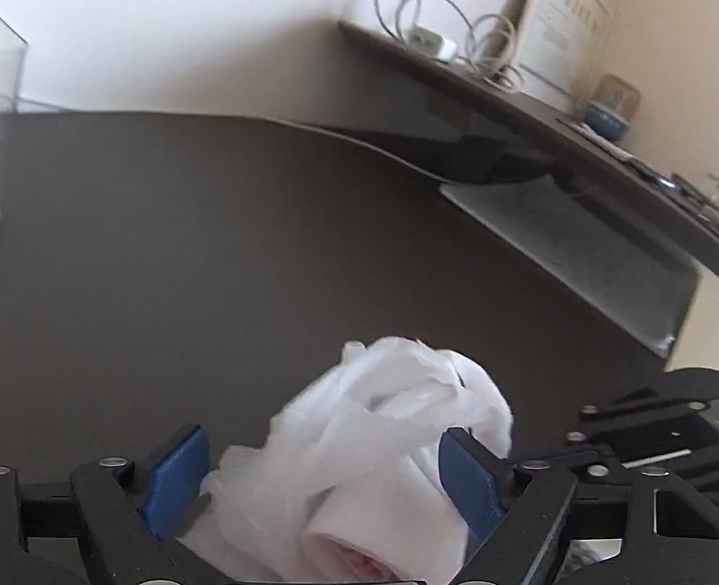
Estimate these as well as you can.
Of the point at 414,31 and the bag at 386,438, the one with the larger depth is the point at 414,31.
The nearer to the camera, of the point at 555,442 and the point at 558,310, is the point at 555,442.
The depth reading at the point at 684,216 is 38.7 centimeters.
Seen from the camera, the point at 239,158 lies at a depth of 45.5 centimeters.
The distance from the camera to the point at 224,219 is 35.7 centimeters.
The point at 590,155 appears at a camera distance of 42.3 centimeters.
